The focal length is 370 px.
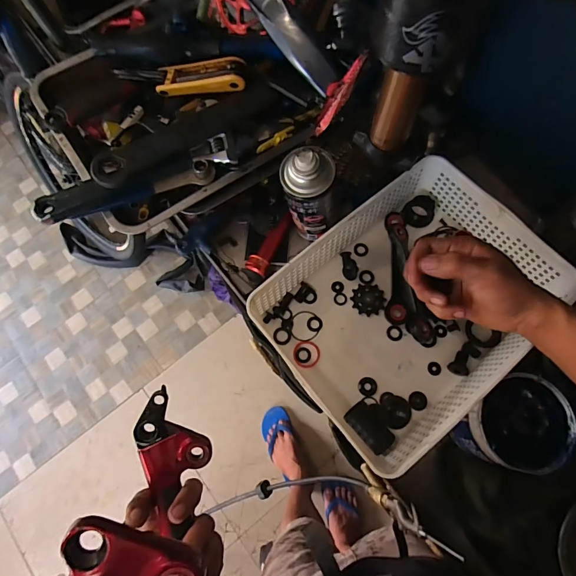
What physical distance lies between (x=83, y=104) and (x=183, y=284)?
0.922 metres

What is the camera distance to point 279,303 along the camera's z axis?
0.499 metres

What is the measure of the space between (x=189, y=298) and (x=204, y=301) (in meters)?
0.055

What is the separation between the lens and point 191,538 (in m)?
0.343

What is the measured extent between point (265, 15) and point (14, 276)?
1451mm

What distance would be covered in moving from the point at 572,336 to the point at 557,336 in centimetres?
1.1

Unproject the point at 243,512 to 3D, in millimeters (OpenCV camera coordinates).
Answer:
(-149, 752, 1255)

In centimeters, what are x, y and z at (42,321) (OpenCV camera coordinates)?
(-96.7, 13.1, 147.4)

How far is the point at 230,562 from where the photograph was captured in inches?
47.42

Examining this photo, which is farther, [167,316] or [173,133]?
[167,316]

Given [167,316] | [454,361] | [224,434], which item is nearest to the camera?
[454,361]

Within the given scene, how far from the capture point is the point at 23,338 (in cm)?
146.1

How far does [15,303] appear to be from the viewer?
4.872 feet

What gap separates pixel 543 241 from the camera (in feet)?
1.476

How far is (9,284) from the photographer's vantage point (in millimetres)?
1485

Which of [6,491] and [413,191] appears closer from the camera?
[413,191]

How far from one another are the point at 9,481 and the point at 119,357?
1.815 ft

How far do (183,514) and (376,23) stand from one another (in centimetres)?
62.5

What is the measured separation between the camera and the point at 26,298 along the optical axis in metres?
1.477

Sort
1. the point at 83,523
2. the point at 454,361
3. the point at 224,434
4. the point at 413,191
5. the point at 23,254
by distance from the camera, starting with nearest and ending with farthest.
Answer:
the point at 83,523, the point at 454,361, the point at 413,191, the point at 224,434, the point at 23,254

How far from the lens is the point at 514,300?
0.340m

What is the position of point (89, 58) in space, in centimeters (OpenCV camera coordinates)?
(-29.0, -33.5, 54.7)

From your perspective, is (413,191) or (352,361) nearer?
(352,361)
